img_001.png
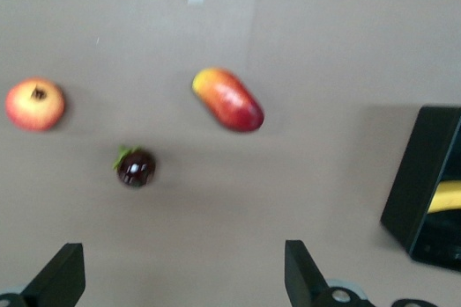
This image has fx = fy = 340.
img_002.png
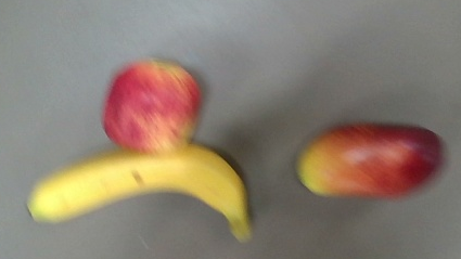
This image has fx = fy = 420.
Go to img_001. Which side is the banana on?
right
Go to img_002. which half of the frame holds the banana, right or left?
left
